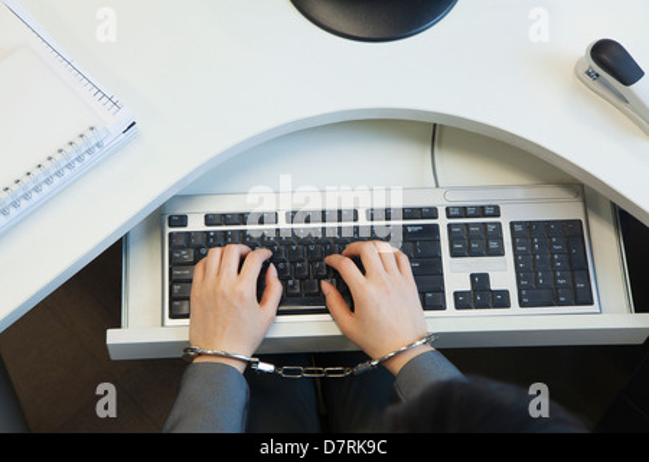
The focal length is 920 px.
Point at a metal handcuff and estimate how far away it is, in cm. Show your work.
Pixel: (305, 371)
Opposite edges: (183, 357), (434, 340)
Size in the image = sqrt((434 - 183)^2 + (357 - 340)^2) = 252 px
Real size ≈ 27.3 cm
Distance from the camera = focal length * real size / size in the image = 920 * 27.3 / 252 = 99.7 cm
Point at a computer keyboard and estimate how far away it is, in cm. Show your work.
Pixel: (421, 224)
Opposite edges: (166, 237), (590, 254)
Size in the image = sqrt((590 - 166)^2 + (254 - 237)^2) = 424 px
Real size ≈ 40.2 cm
Distance from the camera = focal length * real size / size in the image = 920 * 40.2 / 424 = 87.2 cm
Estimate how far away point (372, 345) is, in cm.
84.4
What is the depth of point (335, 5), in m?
0.858
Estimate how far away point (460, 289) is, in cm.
86.7
